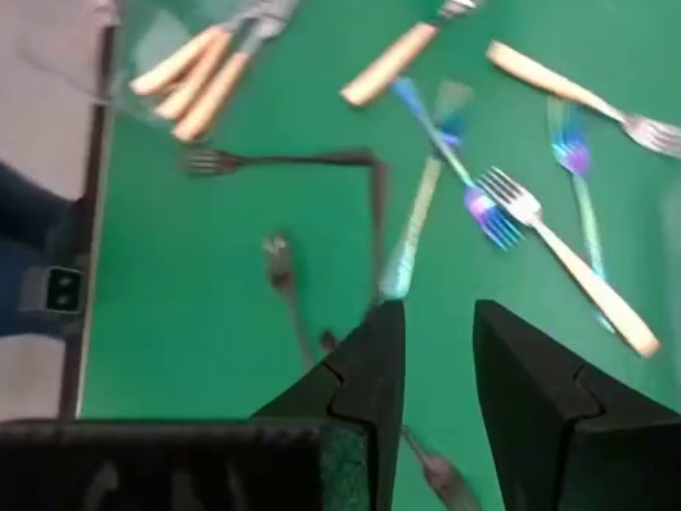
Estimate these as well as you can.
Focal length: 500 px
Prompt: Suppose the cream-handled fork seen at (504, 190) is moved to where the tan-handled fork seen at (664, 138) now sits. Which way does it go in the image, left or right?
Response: right

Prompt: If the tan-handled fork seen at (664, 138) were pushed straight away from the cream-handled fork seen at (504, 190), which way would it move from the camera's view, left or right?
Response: right

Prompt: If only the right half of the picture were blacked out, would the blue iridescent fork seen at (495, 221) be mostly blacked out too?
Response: yes

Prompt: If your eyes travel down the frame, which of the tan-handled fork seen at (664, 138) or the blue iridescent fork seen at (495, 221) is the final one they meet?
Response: the blue iridescent fork

